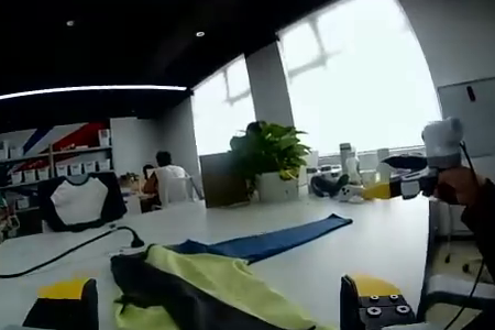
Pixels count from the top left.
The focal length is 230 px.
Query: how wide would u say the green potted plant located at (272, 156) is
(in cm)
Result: Maybe 30.7 cm.
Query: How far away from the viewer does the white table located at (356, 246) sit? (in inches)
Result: Looks like 13.9 in.
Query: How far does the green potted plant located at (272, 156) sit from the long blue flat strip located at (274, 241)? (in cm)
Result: Approximately 54.6 cm.
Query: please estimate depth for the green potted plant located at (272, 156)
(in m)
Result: It's 0.956 m away.
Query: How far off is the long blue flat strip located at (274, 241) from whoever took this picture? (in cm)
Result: Looks like 46.9 cm.
